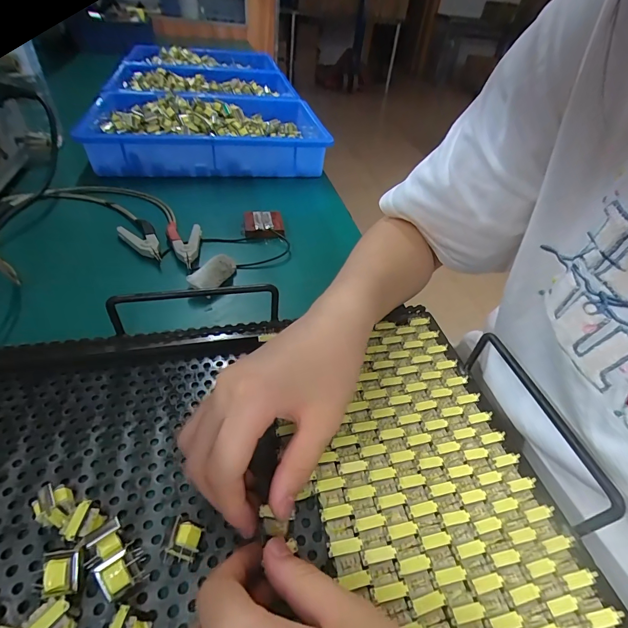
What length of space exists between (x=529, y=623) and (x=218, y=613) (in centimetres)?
15.7

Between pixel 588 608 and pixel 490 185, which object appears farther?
pixel 490 185

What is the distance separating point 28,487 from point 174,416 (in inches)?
3.54

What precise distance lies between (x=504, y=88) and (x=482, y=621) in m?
0.32

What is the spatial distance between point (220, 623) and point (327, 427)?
0.10 metres

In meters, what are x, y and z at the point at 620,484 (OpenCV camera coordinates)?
(0.188, 0.105, 0.223)

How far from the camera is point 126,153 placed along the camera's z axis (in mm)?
529

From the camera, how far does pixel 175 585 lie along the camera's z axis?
193mm

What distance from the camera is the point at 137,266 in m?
0.40

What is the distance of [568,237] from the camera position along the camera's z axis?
0.25 m

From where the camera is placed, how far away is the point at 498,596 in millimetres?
190

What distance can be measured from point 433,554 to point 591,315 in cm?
17.2

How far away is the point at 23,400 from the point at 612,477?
15.71 inches

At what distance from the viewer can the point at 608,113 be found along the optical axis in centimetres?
20.1

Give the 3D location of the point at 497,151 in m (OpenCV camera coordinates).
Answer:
(0.128, -0.113, 0.254)

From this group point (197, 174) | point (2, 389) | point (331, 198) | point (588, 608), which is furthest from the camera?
point (331, 198)

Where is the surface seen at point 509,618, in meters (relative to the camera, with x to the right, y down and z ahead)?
(0.099, 0.153, 0.183)

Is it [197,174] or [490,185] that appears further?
[197,174]

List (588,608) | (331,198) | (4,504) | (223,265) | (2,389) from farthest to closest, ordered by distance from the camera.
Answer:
(331,198) → (223,265) → (2,389) → (4,504) → (588,608)

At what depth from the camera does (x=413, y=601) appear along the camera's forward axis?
0.18 meters

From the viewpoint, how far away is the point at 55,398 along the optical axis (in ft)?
0.87

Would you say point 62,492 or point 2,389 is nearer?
point 62,492

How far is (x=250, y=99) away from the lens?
737 millimetres
